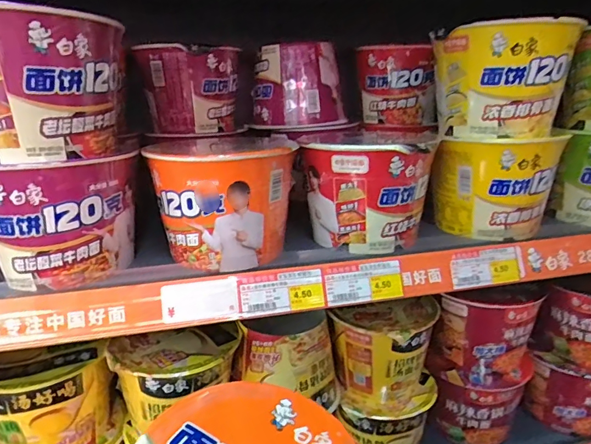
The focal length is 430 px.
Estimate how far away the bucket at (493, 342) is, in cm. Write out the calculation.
Opposite edges: (430, 371), (543, 286)
True size ~ 18.2 cm
Apparent size = sqrt((543 - 430)**2 + (371 - 286)**2) = 141 px
Depth = focal length * true size / apparent size = 430 * 18.2 / 141 = 55.5 cm
